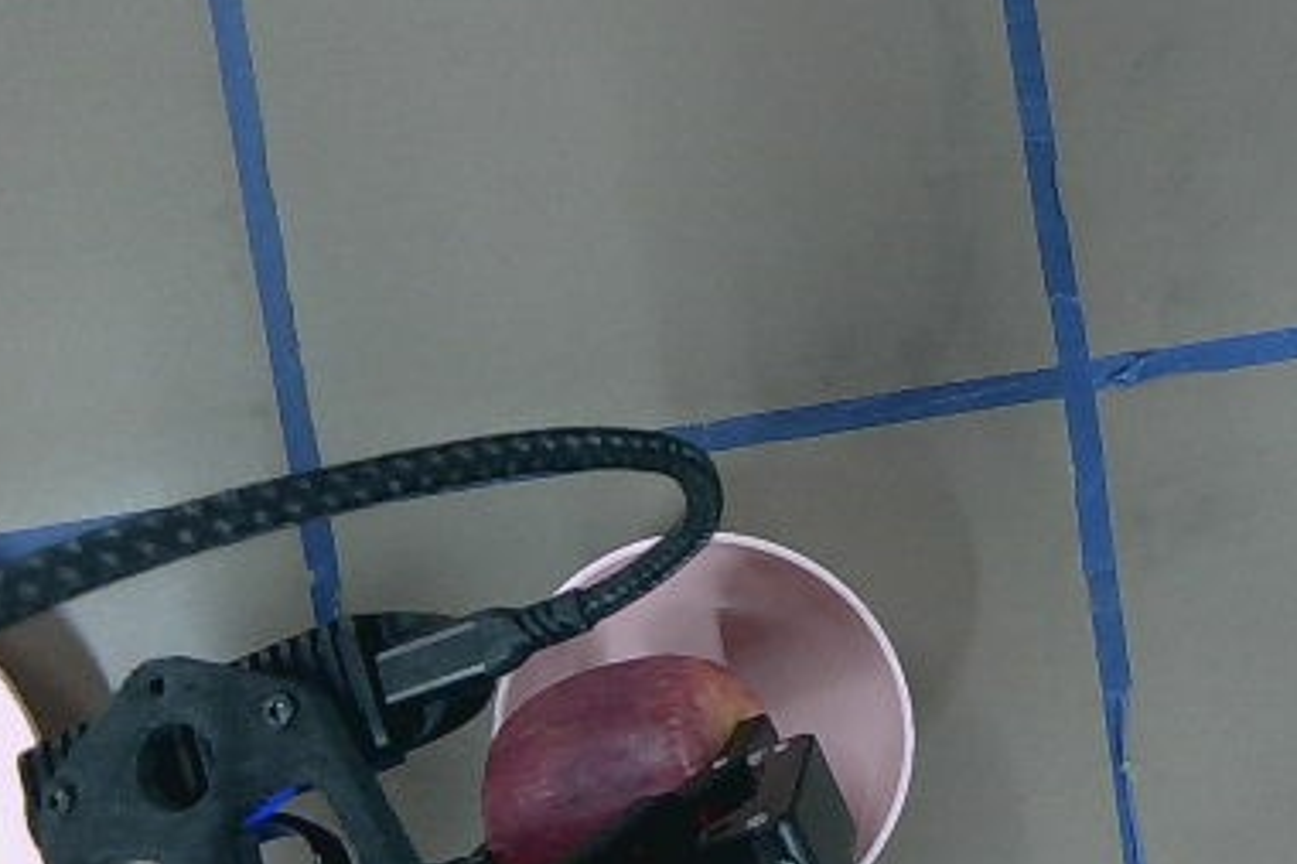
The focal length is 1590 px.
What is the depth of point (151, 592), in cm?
50.1
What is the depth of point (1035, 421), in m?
0.504
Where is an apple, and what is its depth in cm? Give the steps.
Location: (619, 732)
Edge pixels: (487, 819), (722, 667)
Span in the image = √((722 − 487)² + (819 − 667)²) = 280 px
Physical span ≈ 7.0 cm
Distance = focal length × physical span ÷ span in the image = 1590 × 7.0 ÷ 280 = 39.8 cm
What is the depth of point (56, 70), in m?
0.487
